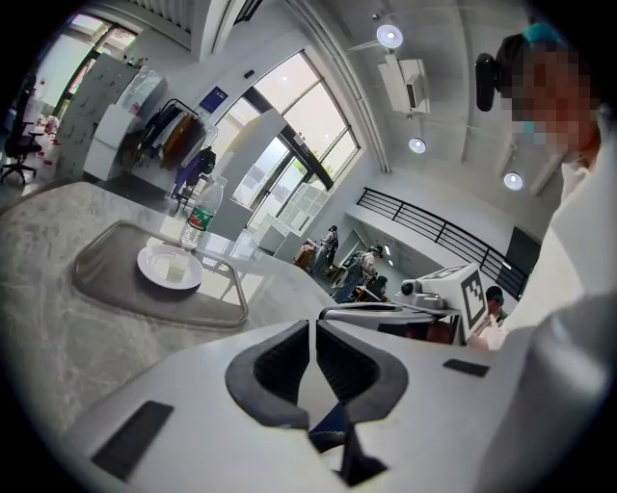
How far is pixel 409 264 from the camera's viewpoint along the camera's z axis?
18.445 feet

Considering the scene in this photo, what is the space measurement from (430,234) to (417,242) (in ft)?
1.687

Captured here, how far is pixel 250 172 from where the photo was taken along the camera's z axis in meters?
2.914

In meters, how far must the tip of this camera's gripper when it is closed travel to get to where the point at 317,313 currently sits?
0.489

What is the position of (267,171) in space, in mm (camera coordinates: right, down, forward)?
(-1018, -1797, 3155)

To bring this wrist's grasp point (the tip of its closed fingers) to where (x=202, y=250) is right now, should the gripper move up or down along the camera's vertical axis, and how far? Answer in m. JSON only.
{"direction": "up", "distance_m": 0.042}

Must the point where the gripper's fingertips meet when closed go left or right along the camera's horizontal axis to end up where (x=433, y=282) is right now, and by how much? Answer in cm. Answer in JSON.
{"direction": "right", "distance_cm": 14.5}

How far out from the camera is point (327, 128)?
3.439m

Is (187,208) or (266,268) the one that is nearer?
(266,268)

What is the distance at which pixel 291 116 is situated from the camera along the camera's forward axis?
2.738 m

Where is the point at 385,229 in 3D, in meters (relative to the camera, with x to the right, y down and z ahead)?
(2.313, -0.548, 4.206)

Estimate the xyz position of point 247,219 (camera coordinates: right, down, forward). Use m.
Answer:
(-0.822, -0.369, 1.790)

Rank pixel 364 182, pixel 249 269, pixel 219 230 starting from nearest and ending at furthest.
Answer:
pixel 249 269, pixel 219 230, pixel 364 182

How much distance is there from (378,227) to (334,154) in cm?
269.7

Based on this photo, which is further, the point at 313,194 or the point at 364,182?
the point at 364,182

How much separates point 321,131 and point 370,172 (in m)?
2.537

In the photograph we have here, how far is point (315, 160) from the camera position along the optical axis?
3.675 meters

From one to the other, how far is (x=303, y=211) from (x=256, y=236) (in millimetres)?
1196

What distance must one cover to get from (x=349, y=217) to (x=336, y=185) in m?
1.467

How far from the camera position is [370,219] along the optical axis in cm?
456.3

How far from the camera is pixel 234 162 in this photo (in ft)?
4.488

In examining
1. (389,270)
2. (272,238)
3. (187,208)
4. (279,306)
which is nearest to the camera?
(279,306)

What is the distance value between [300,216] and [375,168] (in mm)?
3976

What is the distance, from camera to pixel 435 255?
10.621 feet

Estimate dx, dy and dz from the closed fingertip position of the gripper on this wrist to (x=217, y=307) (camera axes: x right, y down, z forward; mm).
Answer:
(-207, 76, 157)

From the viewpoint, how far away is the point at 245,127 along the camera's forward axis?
1714 mm
